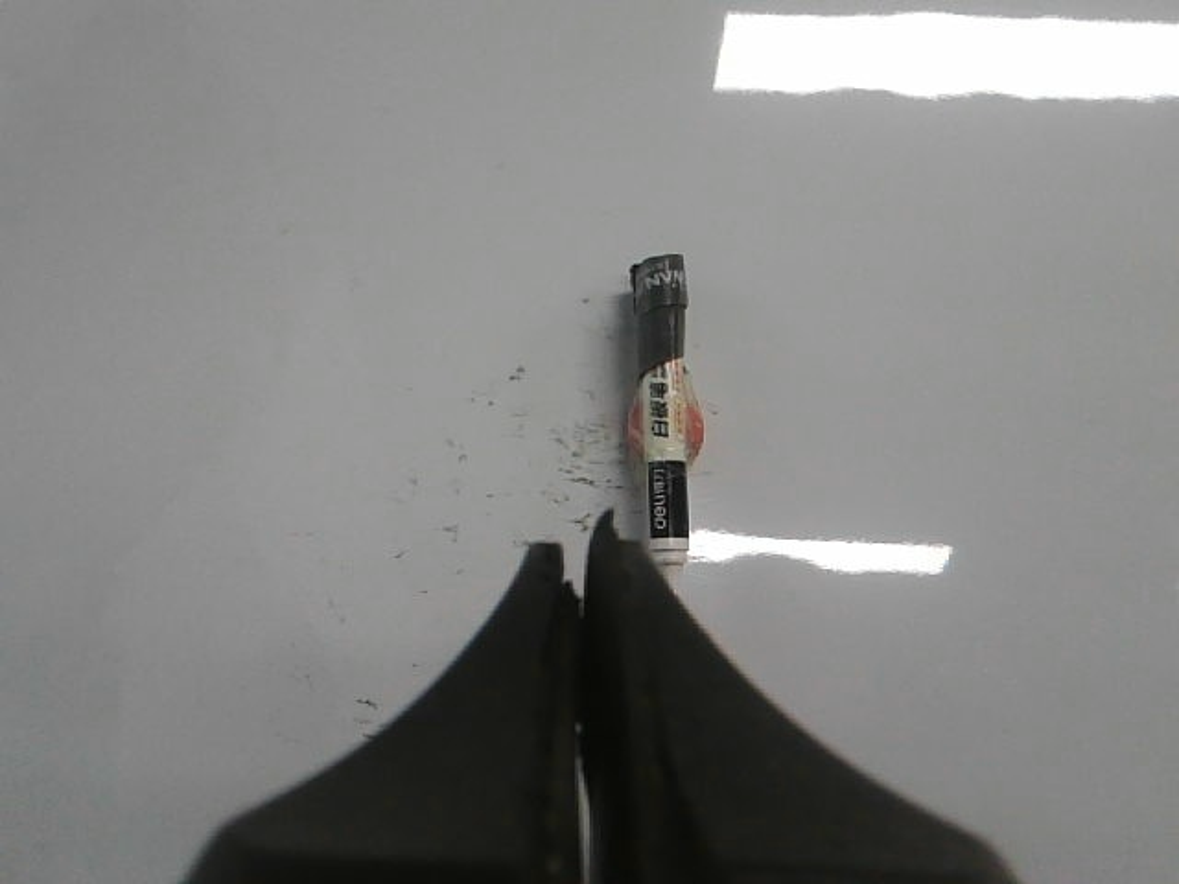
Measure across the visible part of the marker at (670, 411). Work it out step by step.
Physical span ≈ 2.7 cm
Edges: (629, 411), (700, 411)
Apparent span = 700 - 629 = 71 px
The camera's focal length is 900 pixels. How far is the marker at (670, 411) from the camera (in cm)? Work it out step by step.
Depth = focal length * physical span / apparent span = 900 * 2.7 / 71 = 34.2 cm
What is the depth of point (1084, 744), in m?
0.333
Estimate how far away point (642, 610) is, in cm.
9.9
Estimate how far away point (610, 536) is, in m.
0.120
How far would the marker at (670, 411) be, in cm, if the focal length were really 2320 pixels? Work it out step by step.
Depth = focal length * physical span / apparent span = 2320 * 2.7 / 71 = 88.2 cm
